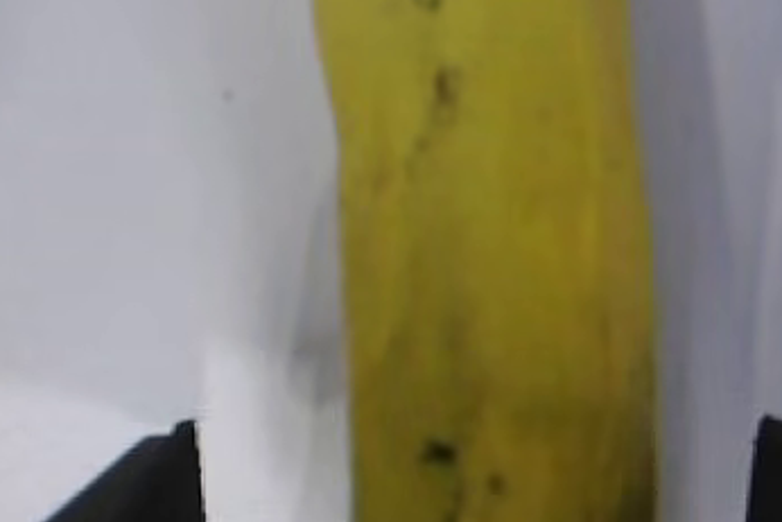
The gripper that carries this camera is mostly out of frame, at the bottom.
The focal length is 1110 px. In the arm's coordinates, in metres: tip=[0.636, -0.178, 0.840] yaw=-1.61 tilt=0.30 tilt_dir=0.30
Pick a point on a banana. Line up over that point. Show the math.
Banana: at (489, 340)
Where the gripper would land: (471, 505)
Error right in the image ≈ 0.003 m
Error up in the image ≈ 0.020 m
Image right, in the arm's axes = (cos(yaw), sin(yaw)) = (cos(-1.61), sin(-1.61)) = (-0.039, -0.999)
Image up, in the arm's axes = (-sin(yaw), cos(yaw)) = (0.999, -0.039)
Move = error right × image right + error up × image up = 0.003 × (-0.039, -0.999) + 0.020 × (0.999, -0.039) = (0.020, -0.004) m
New position = tip + move = (0.636, -0.178) + (0.020, -0.004) = (0.656, -0.182) m
Distance to move = √(0.020² + (-0.004)²) = 0.02040 m
Lined up already (within 0.02 m)? 0.02040 ≥ 0.02, so no
